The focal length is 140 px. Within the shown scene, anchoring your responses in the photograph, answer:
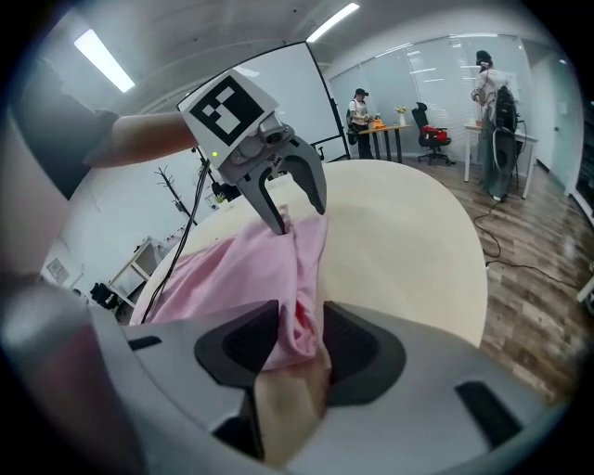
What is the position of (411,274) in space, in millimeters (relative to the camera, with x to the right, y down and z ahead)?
(110, 40, 116)

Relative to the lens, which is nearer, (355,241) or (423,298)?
(423,298)

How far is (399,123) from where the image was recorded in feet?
6.109

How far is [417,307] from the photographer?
0.091 meters

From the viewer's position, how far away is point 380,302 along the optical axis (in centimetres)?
10.9

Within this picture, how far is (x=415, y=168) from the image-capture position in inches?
74.55

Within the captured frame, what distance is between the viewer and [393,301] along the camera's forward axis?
0.106 m

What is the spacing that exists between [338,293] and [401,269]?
0.071 meters

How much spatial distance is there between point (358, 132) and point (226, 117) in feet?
9.798

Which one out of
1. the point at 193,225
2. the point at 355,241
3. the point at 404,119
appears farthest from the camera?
the point at 193,225

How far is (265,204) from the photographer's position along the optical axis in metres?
0.180

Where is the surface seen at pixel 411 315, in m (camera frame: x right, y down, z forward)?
(0.092, 0.068, 0.089)

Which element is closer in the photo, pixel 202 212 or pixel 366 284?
pixel 366 284

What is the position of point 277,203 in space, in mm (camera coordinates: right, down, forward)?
(-71, -94, 421)

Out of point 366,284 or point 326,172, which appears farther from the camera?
point 326,172

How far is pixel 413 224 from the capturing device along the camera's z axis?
0.163m

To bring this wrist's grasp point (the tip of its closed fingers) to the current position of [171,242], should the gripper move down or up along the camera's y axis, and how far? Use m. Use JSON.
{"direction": "down", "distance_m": 0.121}

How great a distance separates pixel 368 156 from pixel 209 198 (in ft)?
11.248

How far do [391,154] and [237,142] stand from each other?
3.693 metres

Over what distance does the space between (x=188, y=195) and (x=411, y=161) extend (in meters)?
4.475

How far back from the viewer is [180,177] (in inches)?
83.88

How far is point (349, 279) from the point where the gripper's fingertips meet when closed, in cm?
6.8

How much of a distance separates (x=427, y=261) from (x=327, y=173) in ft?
1.497

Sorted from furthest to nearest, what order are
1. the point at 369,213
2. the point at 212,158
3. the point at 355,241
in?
the point at 369,213 > the point at 355,241 > the point at 212,158

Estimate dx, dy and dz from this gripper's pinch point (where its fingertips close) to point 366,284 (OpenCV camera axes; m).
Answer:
(0.072, -0.002, 0.023)

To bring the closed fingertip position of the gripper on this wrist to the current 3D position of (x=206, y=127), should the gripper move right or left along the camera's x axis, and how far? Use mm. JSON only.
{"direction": "left", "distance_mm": 85}

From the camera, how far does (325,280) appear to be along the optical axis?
152 mm
